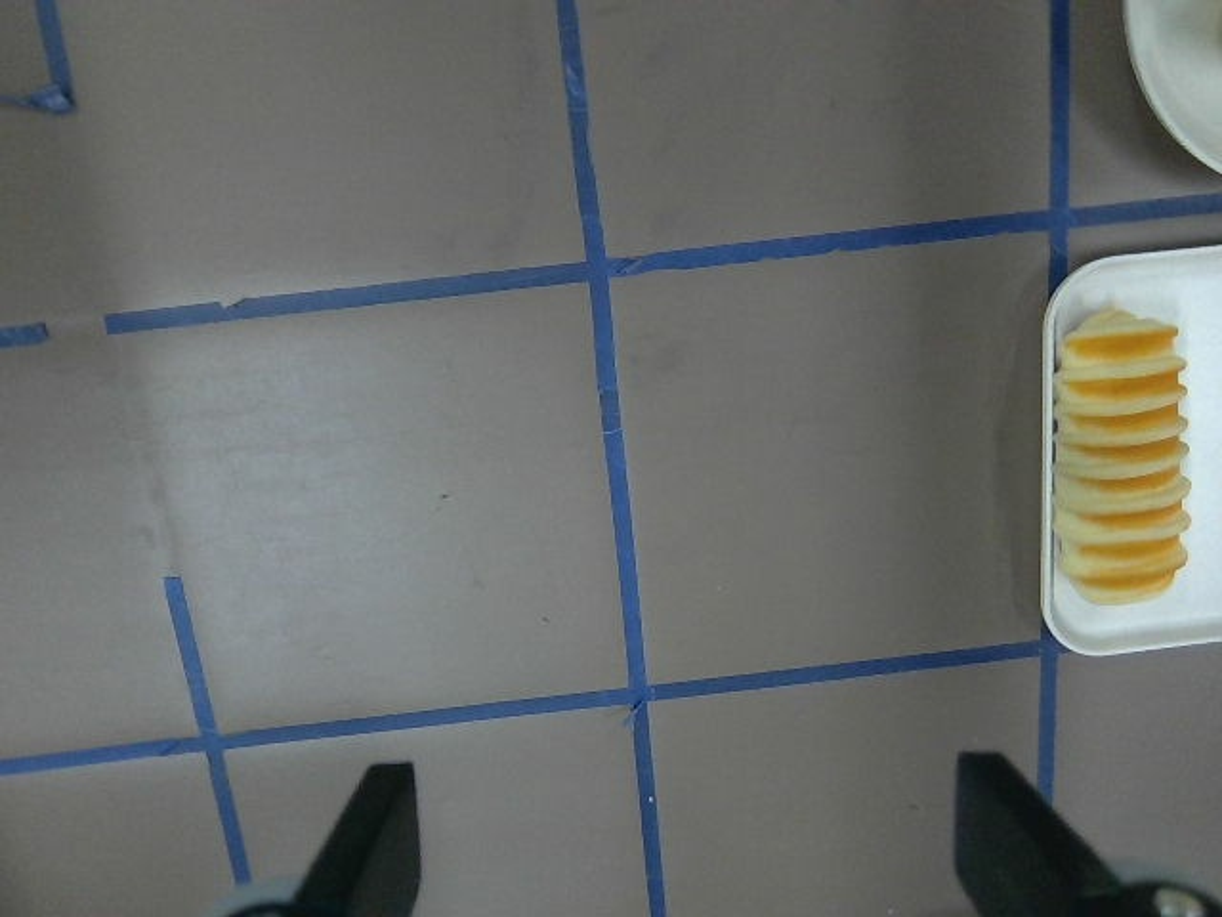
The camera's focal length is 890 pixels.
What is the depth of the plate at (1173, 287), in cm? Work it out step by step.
Physical size ≈ 22.2 cm
Opposite edges: (1131, 255), (1131, 650)
Apparent size = 650 − 255 = 395 px
Depth = focal length × physical size ÷ apparent size = 890 × 22.2 ÷ 395 = 50.0 cm
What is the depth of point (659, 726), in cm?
51.5
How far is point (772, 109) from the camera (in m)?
0.436
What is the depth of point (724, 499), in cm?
48.4
